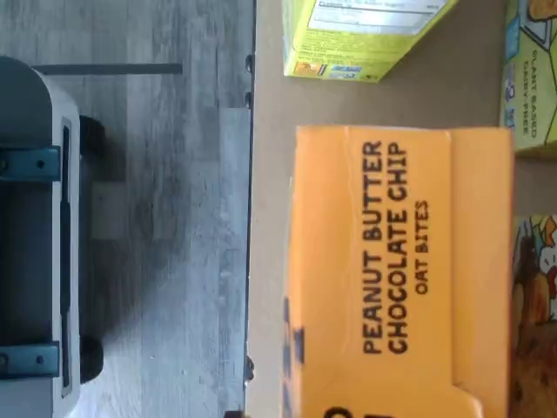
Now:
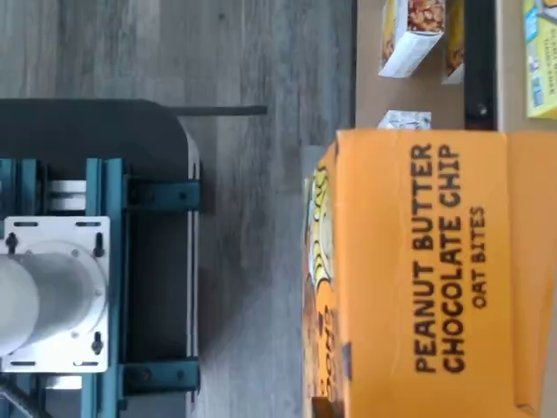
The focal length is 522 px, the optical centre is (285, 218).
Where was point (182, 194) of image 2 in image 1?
[39, 162]
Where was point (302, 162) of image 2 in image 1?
[221, 126]
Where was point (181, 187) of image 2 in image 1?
[38, 154]
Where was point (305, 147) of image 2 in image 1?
[224, 110]
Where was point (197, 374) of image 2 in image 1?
[59, 358]
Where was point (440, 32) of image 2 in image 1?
out of view
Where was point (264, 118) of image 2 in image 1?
[178, 78]
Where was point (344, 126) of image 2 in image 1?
hidden
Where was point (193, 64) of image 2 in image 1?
[101, 16]
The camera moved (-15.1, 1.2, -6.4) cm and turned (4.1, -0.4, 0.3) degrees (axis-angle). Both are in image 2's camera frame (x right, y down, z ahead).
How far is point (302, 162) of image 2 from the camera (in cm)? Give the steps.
Match in image 1: (221, 126)
Lens distortion: small
Without the rotation = (221, 126) rotated by (-4.1, 0.4, -0.3) degrees = (225, 164)
Shift in x = 225 - 302 = -77 px
Pixels from centre = 225 - 285 = -60 px
Depth = (focal length · move right - pixels from centre · move ahead) / shift = (522 · (-15.1) - (-60) · (-6.4)) / (-77) = (-7882.2 - 384) / (-77) = -8266.2 / (-77) = 107.4 cm
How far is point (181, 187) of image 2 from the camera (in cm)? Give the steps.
Match in image 1: (38, 154)
Lens distortion: small
Without the rotation = (38, 154) rotated by (-4.1, 0.4, -0.3) degrees = (44, 193)
Shift in x = 44 - 181 = -137 px
Pixels from centre = 44 - 285 = -241 px
Depth = (focal length · move right - pixels from centre · move ahead) / shift = (522 · (-15.1) - (-241) · (-6.4)) / (-137) = (-7882.2 - 1542.4) / (-137) = -9424.6 / (-137) = 68.8 cm
